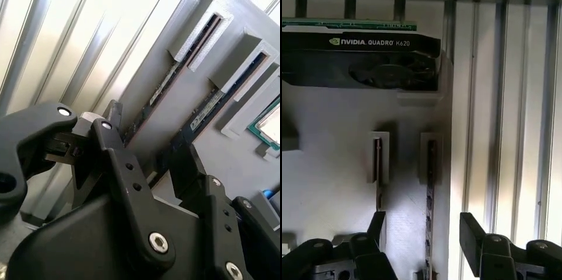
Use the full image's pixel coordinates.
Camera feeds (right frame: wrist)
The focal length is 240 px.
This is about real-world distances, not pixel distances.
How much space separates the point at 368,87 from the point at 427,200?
9.1cm

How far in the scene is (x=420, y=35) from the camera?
4.34 inches

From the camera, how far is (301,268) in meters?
0.08

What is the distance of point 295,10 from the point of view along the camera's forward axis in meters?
0.18

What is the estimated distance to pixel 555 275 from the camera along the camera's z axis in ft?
0.32

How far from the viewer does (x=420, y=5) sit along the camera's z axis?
0.605ft

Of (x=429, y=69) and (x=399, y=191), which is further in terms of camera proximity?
(x=399, y=191)

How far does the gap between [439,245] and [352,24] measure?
0.16 meters

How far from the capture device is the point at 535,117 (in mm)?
191

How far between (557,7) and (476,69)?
77mm

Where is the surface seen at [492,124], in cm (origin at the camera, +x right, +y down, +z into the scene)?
(5.4, -1.2, 18.9)

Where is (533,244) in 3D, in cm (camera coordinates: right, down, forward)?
(4.8, 4.5, 10.6)

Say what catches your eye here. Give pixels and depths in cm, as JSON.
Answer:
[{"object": "ram", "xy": [429, 189], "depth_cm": 17.4}, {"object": "graphics card", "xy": [351, 56], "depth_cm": 11.2}, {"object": "grey parts holder", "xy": [384, 169], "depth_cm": 15.9}]

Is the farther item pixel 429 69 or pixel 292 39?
pixel 429 69

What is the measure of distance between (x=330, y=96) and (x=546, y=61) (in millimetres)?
167

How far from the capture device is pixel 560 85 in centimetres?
19.1

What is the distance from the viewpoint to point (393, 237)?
18.3 centimetres

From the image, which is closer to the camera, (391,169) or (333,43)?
(333,43)
